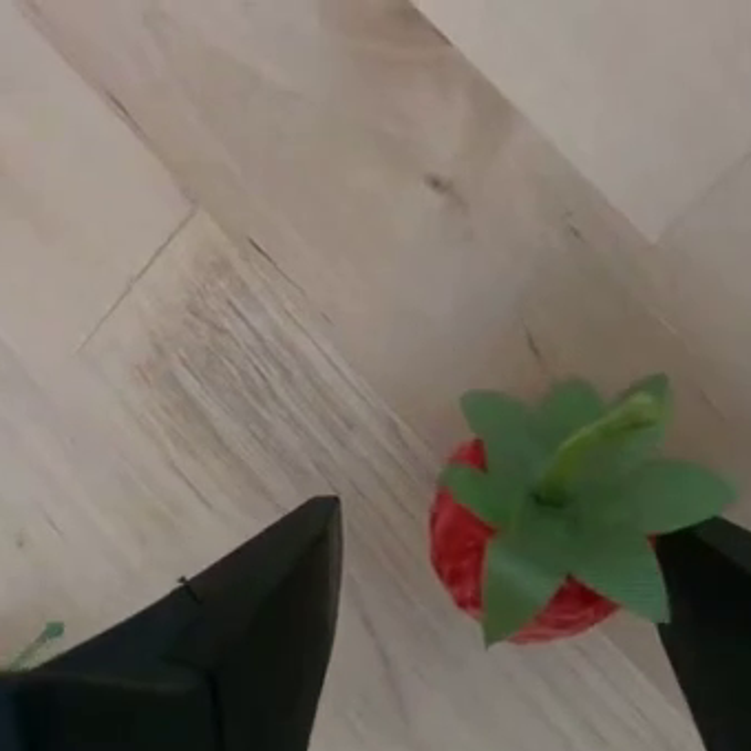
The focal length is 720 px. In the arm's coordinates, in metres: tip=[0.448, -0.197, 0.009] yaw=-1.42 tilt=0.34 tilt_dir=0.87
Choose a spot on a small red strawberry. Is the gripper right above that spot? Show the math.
Small red strawberry: pixel (562, 495)
Going straight down, the gripper lands at: (489, 521)
Offset right in the image ≈ 0.011 m
Offset up in the image ≈ 0.008 m
Image right, in the arm's axes = (cos(yaw), sin(yaw)) = (cos(-1.42), sin(-1.42)) = (0.150, -0.989)
Image up, in the arm's axes = (-sin(yaw), cos(yaw)) = (0.989, 0.150)
Move = offset right * image right + offset up * image up = 0.011 * (0.150, -0.989) + 0.008 * (0.989, 0.150) = (0.010, -0.010) m
Target = tip + move = (0.448, -0.197) + (0.010, -0.010) = (0.458, -0.207) m
Length of the move = sqrt(0.010^2 + (-0.010)^2) = 0.014 m
Lined up (within 0.02 m)? 0.014 < 0.02, so yes
